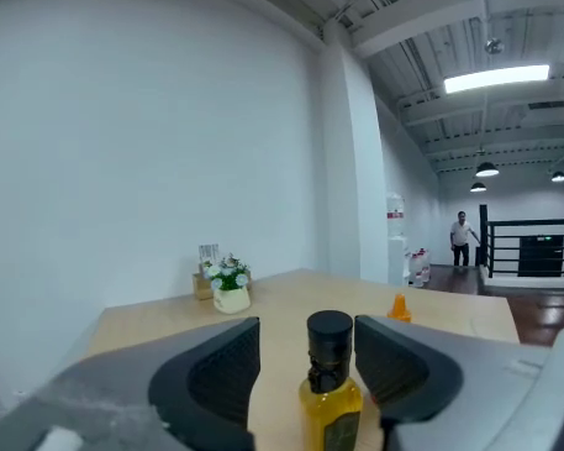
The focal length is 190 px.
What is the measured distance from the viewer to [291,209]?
1.109 meters

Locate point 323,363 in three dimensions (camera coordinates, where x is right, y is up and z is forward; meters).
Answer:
(0.029, -0.104, 0.120)

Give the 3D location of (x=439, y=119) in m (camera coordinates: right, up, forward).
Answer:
(2.912, 1.999, 2.475)

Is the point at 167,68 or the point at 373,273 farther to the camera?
the point at 373,273

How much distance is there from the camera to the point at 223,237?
33.39 inches

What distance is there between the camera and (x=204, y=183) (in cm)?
79.2

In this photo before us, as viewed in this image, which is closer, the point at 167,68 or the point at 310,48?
the point at 167,68

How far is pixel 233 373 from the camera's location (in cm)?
8.3

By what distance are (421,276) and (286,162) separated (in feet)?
8.369

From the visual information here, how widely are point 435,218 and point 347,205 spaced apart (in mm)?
4339

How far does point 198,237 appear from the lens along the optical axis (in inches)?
30.43

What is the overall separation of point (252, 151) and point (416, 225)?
10.590 ft

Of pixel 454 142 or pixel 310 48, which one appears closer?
pixel 310 48

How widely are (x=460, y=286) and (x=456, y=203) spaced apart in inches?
121.24

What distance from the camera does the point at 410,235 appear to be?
263.2cm

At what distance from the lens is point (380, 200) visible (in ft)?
4.433

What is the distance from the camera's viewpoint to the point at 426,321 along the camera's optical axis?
381mm

